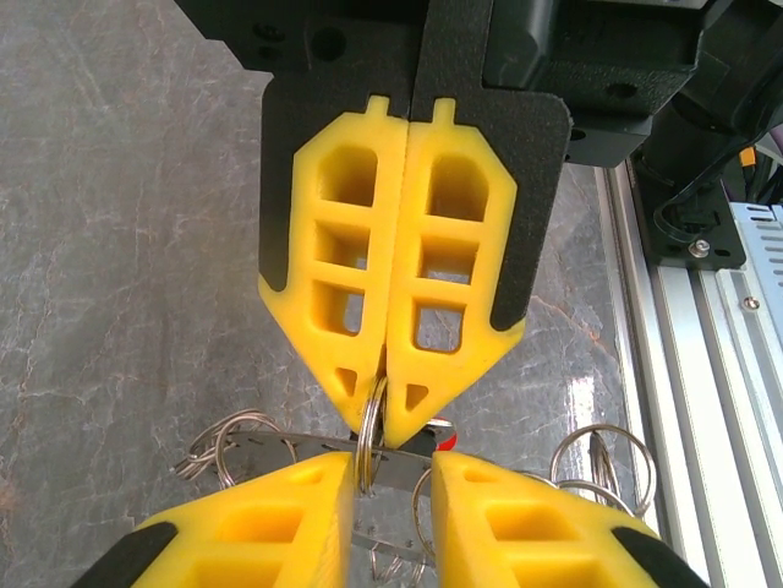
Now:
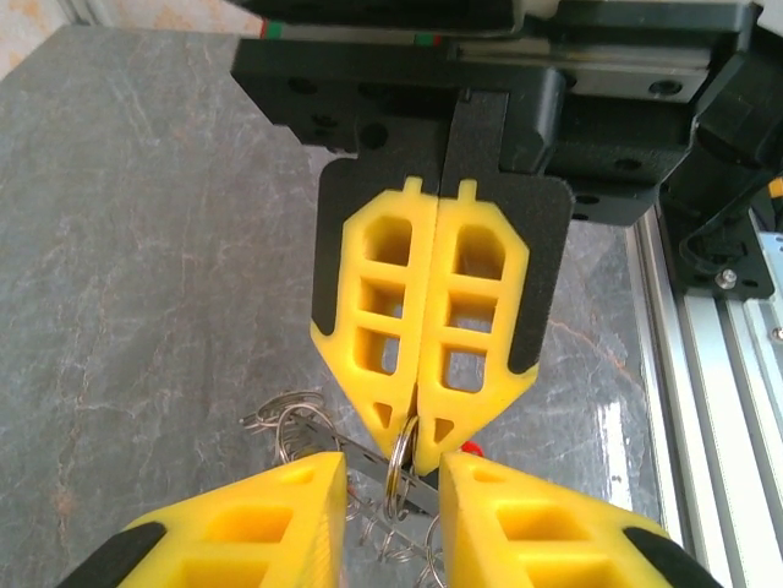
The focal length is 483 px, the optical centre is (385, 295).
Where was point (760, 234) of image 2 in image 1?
[731, 204]
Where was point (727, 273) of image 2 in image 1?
[700, 243]
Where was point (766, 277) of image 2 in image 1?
[738, 246]
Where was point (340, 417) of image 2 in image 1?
[306, 398]
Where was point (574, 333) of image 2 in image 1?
[548, 306]
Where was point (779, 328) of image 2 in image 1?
[750, 298]
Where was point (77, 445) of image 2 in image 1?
[21, 435]
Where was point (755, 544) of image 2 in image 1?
[726, 512]
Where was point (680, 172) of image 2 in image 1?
[655, 139]
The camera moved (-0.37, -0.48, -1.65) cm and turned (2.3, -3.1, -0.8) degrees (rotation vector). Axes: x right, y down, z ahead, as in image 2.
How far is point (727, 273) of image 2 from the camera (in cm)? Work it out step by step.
Match in image 1: (700, 243)
Lens distortion: small
With the camera's turn undone = (700, 243) rotated by (-2.3, 3.1, 0.8) degrees = (738, 266)
Parallax in x = 738 - 727 = 11 px
Pixels from centre = 738 - 385 = 353 px
Depth = (focal length · move right - pixels from centre · move ahead) / parallax = (483 · (-0.37) - 353 · (-1.65)) / 11 = (-178.71 - (-582.45)) / 11 = 403.74 / 11 = 36.7 cm
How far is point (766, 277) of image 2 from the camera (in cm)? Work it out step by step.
Match in image 1: (738, 246)
Lens distortion: small
With the camera's turn undone = (738, 246) rotated by (-2.3, 3.1, 0.8) degrees = (779, 269)
Parallax in x = 779 - 766 = 13 px
Pixels from centre = 779 - 385 = 394 px
Depth = (focal length · move right - pixels from centre · move ahead) / parallax = (483 · (-0.37) - 394 · (-1.65)) / 13 = (-178.71 - (-650.1)) / 13 = 471.39 / 13 = 36.3 cm
